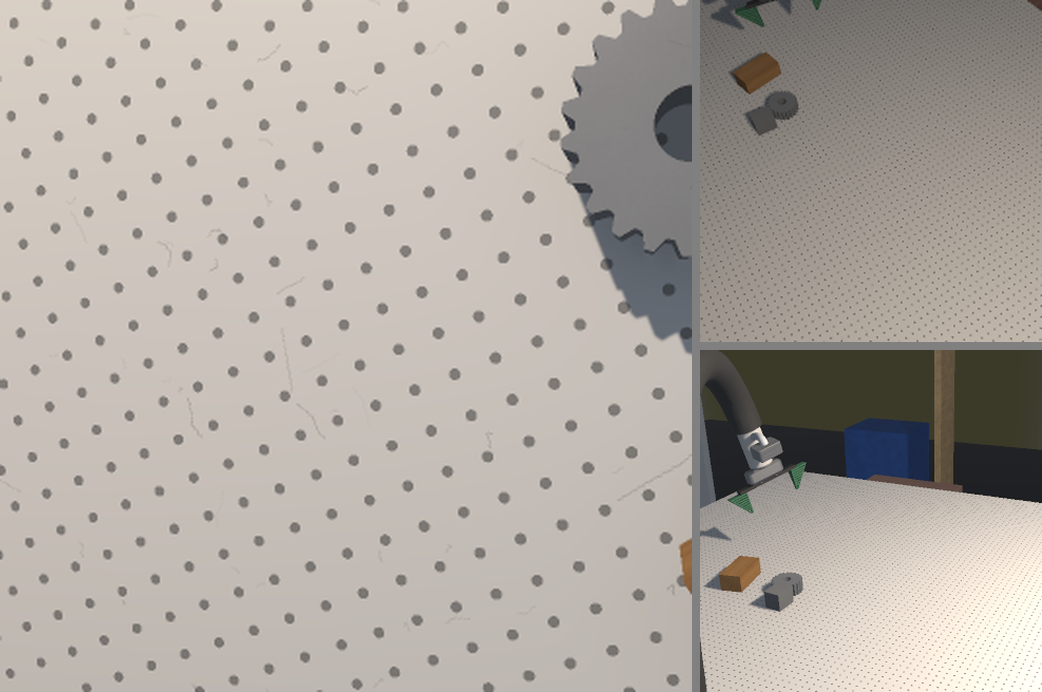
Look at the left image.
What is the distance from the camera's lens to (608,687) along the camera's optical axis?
246 mm

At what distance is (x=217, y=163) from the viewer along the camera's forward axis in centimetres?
27.0

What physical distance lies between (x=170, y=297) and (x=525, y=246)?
0.328 ft

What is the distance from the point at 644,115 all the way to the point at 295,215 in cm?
9.6

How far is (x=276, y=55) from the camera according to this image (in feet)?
0.86

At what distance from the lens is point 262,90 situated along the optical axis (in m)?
0.27

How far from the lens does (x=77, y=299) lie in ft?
0.94

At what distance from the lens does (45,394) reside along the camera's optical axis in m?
0.29

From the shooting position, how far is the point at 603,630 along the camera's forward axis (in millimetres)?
246

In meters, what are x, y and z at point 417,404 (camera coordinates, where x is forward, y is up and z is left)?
(0.257, -0.015, -0.019)

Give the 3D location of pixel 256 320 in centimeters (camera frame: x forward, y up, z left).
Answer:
(26.9, 0.7, 2.4)

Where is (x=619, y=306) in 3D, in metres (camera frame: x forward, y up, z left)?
(0.240, 0.010, -0.068)

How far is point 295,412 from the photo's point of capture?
0.27 meters

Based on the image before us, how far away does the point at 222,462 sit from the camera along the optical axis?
27.5 centimetres
